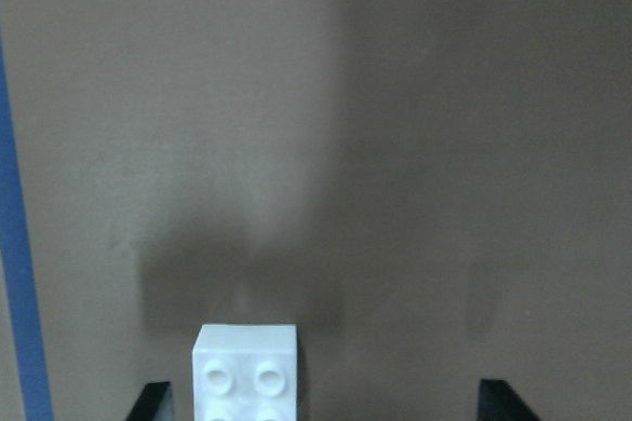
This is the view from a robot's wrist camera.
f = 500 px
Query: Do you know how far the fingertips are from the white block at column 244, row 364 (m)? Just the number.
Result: 0.028
